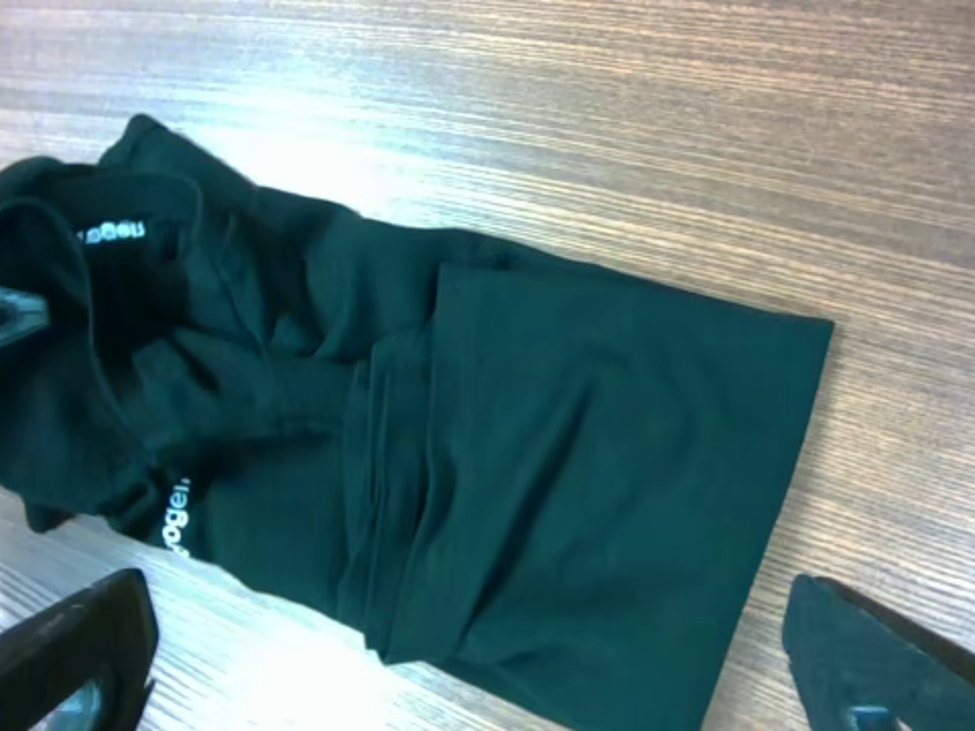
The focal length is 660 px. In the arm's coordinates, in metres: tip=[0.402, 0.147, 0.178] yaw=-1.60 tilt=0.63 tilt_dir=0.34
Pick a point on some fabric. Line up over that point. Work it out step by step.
Fabric: pixel (437, 425)
Where the gripper would land: (599, 515)
Error right in the picture ≈ -0.069 m
Error up in the picture ≈ 0.038 m
Picture right, in the arm's axes = (cos(yaw), sin(yaw)) = (cos(-1.60), sin(-1.60)) = (-0.029, -1.000)
Picture up, in the arm's axes = (-sin(yaw), cos(yaw)) = (1.000, -0.029)
Move = error right · picture right + error up · picture up = -0.069 · (-0.029, -1.000) + 0.038 · (1.000, -0.029) = (0.040, 0.068) m
Goal = tip + move = (0.402, 0.147) + (0.040, 0.068) = (0.442, 0.215) m
Length of the move = √(0.040² + 0.068²) = 0.079 m
Already lined up (within 0.02 m)? 0.079 ≥ 0.02, so no
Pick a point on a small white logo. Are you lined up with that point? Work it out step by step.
Small white logo: pixel (131, 230)
Where the gripper would land: (599, 515)
Error right in the picture ≈ -0.219 m
Error up in the picture ≈ 0.133 m
Picture right, in the arm's axes = (cos(yaw), sin(yaw)) = (cos(-1.60), sin(-1.60)) = (-0.029, -1.000)
Picture up, in the arm's axes = (-sin(yaw), cos(yaw)) = (1.000, -0.029)
Move = error right · picture right + error up · picture up = -0.219 · (-0.029, -1.000) + 0.133 · (1.000, -0.029) = (0.139, 0.215) m
Goal = tip + move = (0.402, 0.147) + (0.139, 0.215) = (0.541, 0.362) m
Length of the move = √(0.139² + 0.215²) = 0.256 m
Lined up (within 0.02 m)? 0.256 ≥ 0.02, so no
